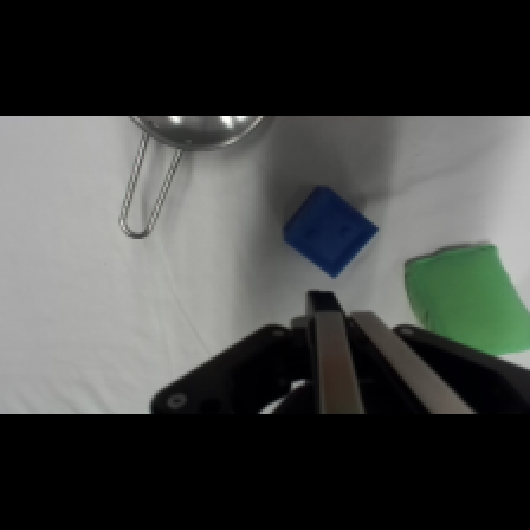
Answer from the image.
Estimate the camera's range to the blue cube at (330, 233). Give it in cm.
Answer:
23.2 centimeters.
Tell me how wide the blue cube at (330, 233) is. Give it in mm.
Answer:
58 millimeters.
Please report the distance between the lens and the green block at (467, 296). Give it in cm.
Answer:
26.0 centimeters.
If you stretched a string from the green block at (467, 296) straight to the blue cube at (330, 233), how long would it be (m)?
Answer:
0.144 meters.
